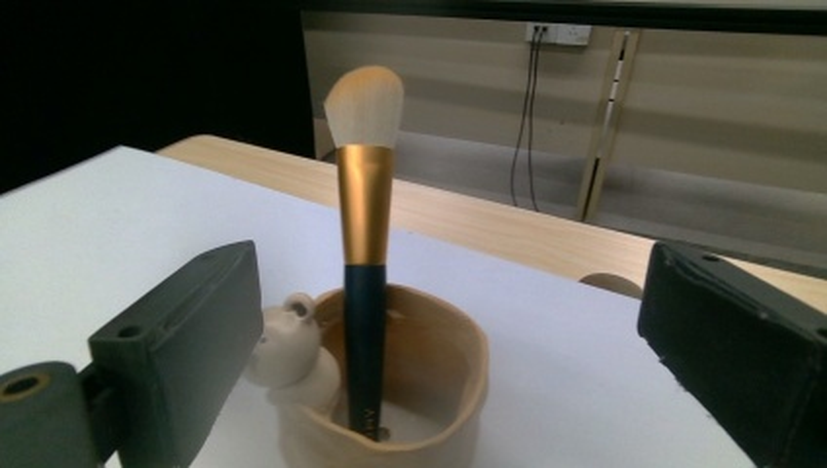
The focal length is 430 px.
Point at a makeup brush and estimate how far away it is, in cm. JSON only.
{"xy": [363, 102], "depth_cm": 16.2}
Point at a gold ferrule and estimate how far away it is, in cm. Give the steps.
Position in the image: (363, 160)
Edges: (365, 147), (365, 264)
Size in the image = 264 - 147 = 117 px
Real size ~ 4.5 cm
Depth = focal length * real size / size in the image = 430 * 4.5 / 117 = 16.5 cm
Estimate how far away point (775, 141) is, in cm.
113.9
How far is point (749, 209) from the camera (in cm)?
141.2
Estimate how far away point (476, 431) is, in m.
0.177
